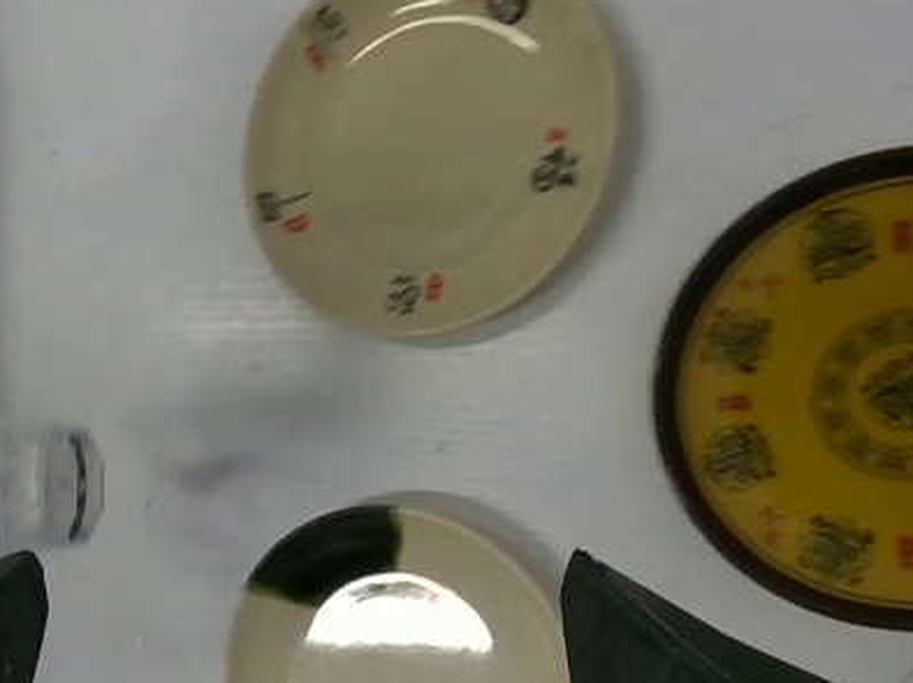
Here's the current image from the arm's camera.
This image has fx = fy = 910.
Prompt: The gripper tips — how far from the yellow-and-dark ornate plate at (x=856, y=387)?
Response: 9.4 inches

